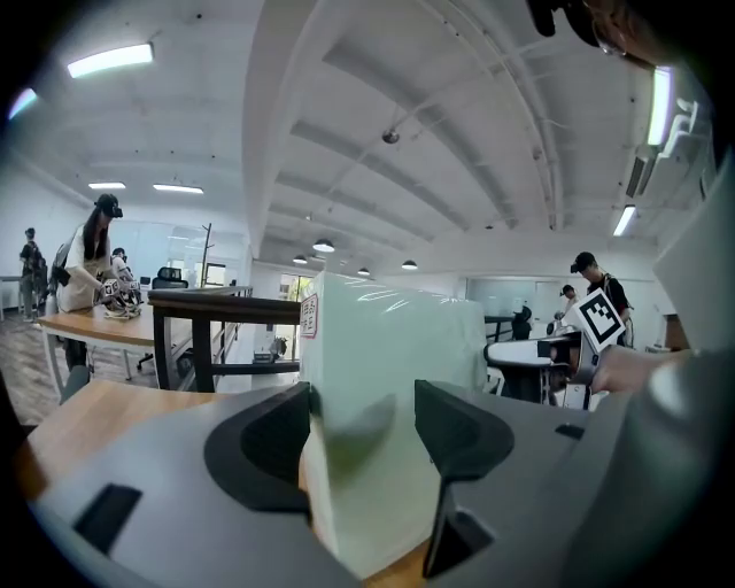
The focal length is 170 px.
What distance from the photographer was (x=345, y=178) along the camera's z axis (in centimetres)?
358.1

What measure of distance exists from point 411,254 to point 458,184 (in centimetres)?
391.2

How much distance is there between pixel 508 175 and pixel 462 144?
1232 mm

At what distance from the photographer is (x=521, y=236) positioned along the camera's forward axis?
4.085 metres

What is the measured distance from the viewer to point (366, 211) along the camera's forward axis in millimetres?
4827

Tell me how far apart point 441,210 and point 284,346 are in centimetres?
816.6

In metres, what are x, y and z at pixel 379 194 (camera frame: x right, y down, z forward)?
(0.339, -2.703, 4.220)

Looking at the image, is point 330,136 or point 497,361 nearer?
point 497,361

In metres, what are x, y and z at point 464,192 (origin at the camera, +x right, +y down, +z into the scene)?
(2.351, -2.520, 3.520)

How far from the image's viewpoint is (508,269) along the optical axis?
14.758 ft

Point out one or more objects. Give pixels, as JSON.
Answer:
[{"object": "box", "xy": [384, 380]}]

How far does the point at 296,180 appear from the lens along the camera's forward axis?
3.663 m

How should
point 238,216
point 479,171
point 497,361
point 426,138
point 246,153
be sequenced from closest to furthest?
point 497,361 < point 246,153 < point 426,138 < point 479,171 < point 238,216

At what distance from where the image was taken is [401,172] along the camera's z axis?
3299 millimetres

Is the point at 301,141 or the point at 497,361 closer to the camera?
the point at 497,361

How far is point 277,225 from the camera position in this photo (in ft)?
19.144

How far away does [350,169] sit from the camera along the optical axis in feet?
10.160

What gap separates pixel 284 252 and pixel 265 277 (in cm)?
132.5
